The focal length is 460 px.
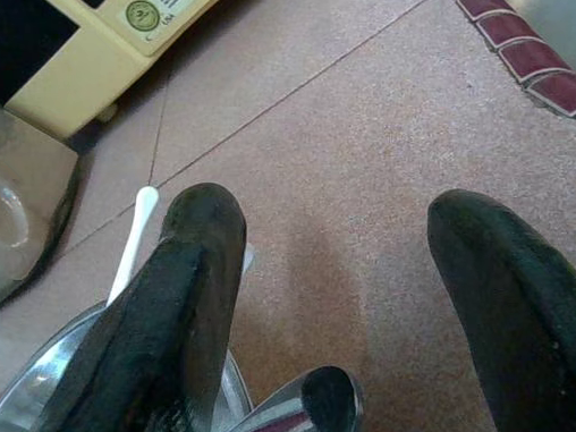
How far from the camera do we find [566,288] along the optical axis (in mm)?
63

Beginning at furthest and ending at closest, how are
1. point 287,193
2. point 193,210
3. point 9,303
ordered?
point 9,303
point 287,193
point 193,210

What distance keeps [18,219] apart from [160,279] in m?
0.245

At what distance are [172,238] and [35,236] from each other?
234 millimetres

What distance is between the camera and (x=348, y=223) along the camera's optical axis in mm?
146

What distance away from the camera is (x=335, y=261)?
14.2 cm

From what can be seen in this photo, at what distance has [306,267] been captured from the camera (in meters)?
0.149

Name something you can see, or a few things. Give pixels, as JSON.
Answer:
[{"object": "spoon", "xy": [302, 424]}]

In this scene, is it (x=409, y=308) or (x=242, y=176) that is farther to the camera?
(x=242, y=176)

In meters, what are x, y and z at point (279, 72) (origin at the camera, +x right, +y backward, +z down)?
(-0.004, -0.223, -0.072)

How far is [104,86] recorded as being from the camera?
295 millimetres

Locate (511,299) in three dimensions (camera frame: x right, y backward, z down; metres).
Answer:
(0.035, -0.069, 0.013)

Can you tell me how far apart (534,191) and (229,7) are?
256 millimetres

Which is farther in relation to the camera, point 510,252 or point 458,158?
point 458,158

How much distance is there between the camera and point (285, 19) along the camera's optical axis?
246 millimetres

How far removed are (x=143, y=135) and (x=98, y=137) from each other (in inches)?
2.82

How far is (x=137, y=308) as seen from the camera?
0.063m

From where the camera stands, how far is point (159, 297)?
64 mm
